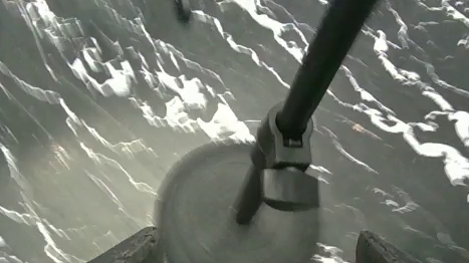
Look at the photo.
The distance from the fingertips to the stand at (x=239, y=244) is 16.5 cm.
